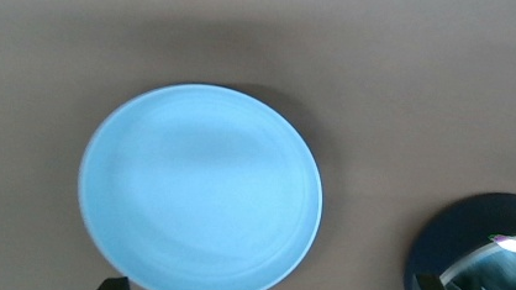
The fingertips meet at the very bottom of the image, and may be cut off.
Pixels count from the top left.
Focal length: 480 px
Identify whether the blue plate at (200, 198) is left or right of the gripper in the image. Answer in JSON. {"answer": "left"}
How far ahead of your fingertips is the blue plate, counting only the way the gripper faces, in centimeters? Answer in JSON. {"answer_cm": 25.1}
